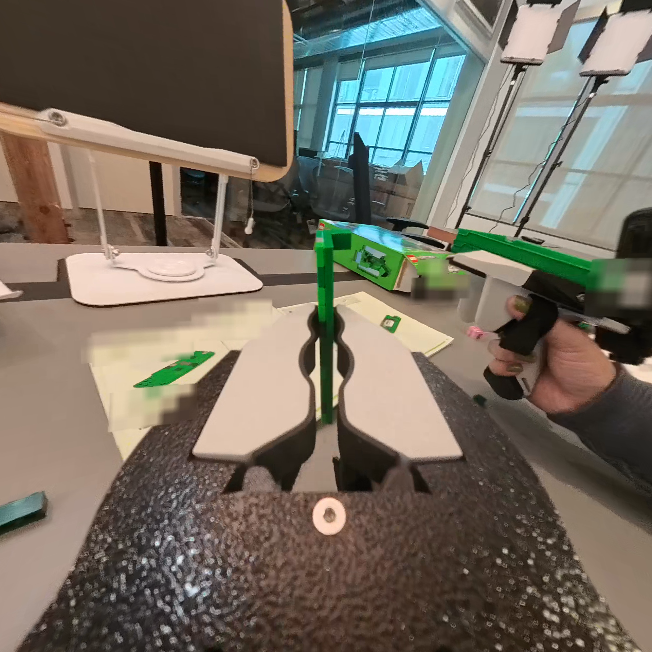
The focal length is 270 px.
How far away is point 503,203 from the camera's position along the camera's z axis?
12.219ft

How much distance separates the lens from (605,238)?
306.9cm

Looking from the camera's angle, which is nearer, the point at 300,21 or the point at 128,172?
the point at 128,172

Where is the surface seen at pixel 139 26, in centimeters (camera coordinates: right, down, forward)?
(-18.8, -30.0, 27.5)

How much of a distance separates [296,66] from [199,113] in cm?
625.5

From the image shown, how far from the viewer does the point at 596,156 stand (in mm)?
3028

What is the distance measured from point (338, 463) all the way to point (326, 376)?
0.097 m

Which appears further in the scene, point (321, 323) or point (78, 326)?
point (78, 326)

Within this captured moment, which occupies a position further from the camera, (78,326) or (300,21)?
(300,21)

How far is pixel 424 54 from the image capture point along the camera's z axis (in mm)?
3794

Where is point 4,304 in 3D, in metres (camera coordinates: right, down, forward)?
(-0.313, -0.021, 0.266)

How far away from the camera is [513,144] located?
11.611ft

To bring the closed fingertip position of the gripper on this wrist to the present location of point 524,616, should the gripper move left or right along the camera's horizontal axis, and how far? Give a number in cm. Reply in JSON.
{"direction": "right", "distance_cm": 2.8}

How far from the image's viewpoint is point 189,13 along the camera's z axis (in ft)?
0.978

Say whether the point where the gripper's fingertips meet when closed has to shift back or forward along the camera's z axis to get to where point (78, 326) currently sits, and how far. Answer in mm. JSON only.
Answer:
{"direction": "forward", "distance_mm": 118}

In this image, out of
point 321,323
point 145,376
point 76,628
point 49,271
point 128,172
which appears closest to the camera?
point 76,628

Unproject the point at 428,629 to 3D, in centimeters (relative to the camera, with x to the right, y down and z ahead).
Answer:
(1.4, 4.2, 3.8)

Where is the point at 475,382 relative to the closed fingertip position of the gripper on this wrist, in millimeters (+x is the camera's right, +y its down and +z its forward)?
(177, 76, 181)

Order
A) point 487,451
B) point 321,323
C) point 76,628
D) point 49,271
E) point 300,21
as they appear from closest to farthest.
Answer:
point 76,628, point 487,451, point 321,323, point 49,271, point 300,21

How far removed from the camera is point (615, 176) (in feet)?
9.657

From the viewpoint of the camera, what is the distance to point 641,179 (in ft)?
9.213

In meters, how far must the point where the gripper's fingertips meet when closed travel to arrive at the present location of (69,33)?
0.359

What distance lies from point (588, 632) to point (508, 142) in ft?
16.078

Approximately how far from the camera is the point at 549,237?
3.403 meters

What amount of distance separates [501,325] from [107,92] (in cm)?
43.3

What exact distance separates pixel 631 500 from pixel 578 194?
14.186 feet

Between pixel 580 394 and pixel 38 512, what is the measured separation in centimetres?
35.6
